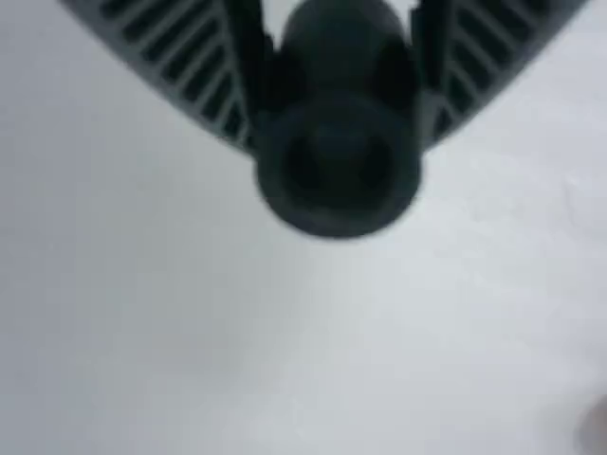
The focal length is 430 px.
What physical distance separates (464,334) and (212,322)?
106 mm

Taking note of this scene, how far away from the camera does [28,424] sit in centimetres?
19.2

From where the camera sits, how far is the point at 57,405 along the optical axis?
0.628 feet

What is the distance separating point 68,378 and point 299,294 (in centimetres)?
11.0

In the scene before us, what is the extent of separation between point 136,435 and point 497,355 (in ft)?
0.519

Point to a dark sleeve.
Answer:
(337,181)

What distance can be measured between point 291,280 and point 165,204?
0.213ft

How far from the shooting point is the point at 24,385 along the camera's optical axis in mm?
193

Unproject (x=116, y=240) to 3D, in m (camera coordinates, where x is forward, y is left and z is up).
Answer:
(0.190, 0.088, -0.006)

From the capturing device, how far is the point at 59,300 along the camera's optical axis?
192 mm

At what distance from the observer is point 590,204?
17.2 cm

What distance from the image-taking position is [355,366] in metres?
0.181

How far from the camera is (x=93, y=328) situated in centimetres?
19.0

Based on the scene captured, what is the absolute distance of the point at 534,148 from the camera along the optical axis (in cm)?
17.5

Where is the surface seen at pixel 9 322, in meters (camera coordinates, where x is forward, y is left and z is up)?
(0.194, 0.138, -0.043)
